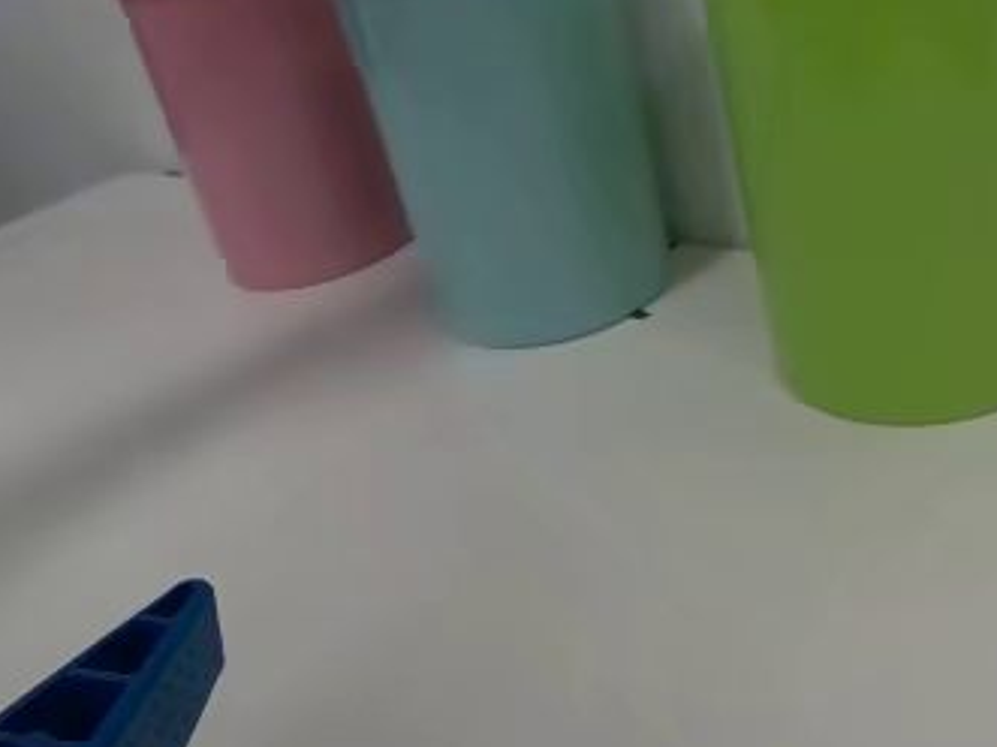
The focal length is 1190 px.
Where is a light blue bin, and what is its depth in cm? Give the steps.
Position in the image: (510, 128)
Endpoints: (392, 167), (647, 94)
Size in pixels = √((647 - 392)² + (167 - 94)²) = 265 px
Real size ≈ 14.5 cm
Depth = focal length × real size / size in pixels = 1190 × 14.5 / 265 = 65.1 cm
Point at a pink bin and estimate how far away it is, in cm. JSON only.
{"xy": [254, 109], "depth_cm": 73.5}
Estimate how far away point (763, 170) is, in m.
0.494
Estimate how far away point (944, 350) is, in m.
0.507
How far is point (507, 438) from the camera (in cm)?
58.4
